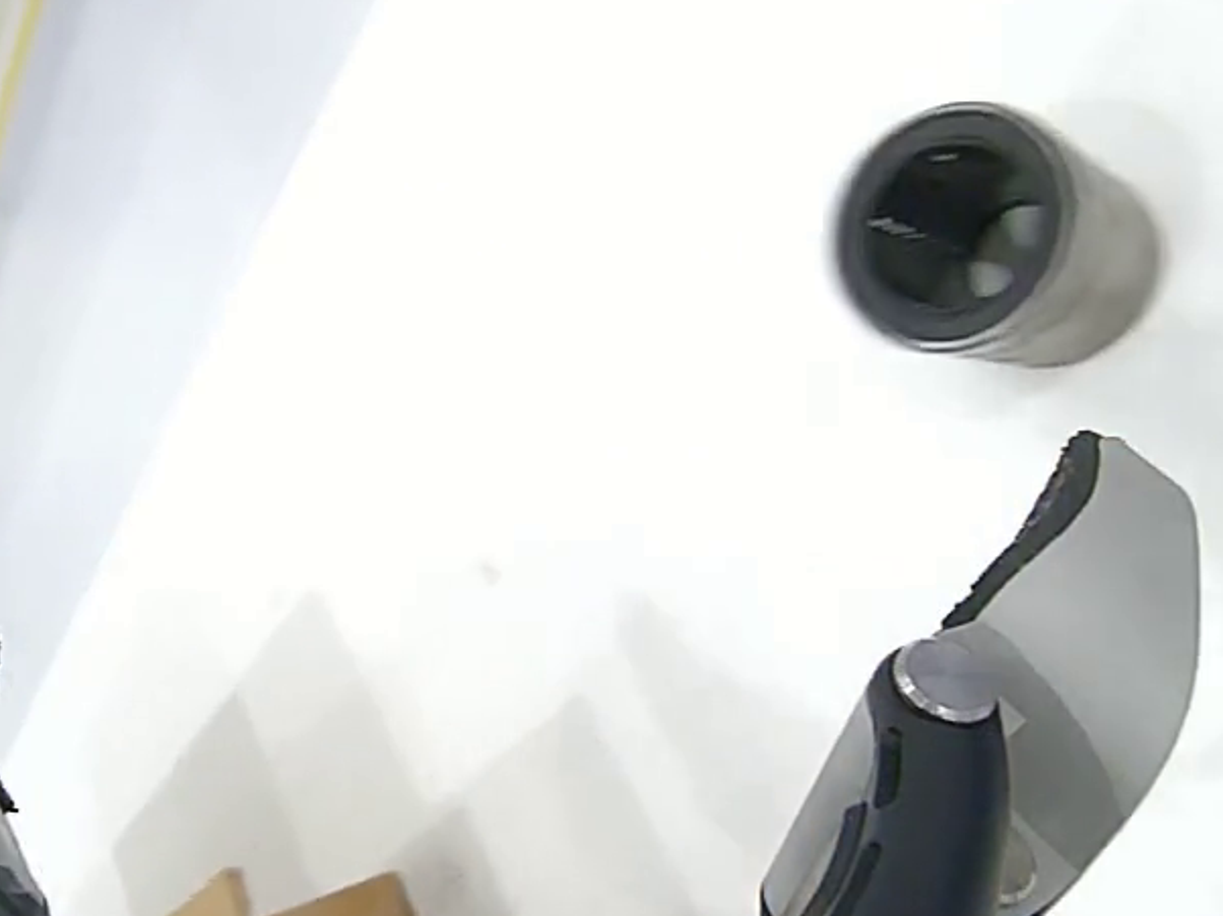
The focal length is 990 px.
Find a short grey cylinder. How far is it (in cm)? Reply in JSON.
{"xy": [984, 236], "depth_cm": 25.5}
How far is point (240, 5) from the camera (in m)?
1.939
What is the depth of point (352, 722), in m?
0.452
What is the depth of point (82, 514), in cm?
247.1
